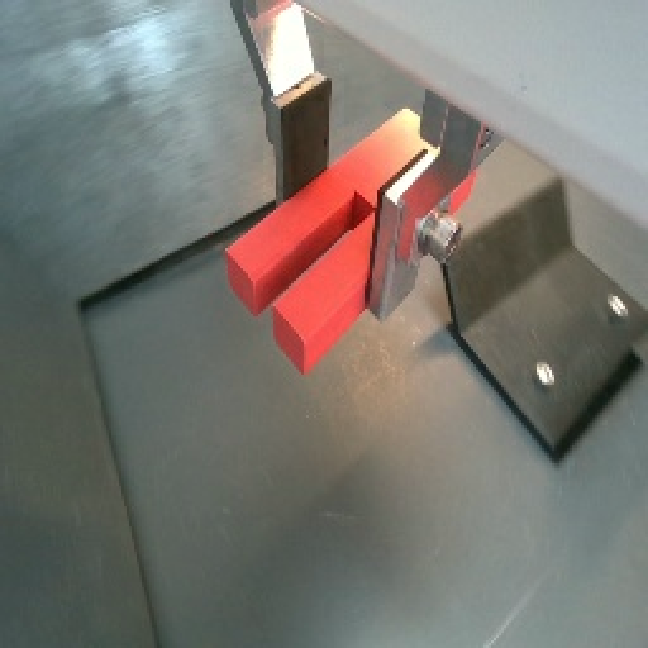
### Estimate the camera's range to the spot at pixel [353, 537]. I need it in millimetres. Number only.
199

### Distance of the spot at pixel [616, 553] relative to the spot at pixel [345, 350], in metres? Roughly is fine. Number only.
0.16

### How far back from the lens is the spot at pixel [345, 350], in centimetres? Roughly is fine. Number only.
25

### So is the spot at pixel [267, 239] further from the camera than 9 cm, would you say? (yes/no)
yes

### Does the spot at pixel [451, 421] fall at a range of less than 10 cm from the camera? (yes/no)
no

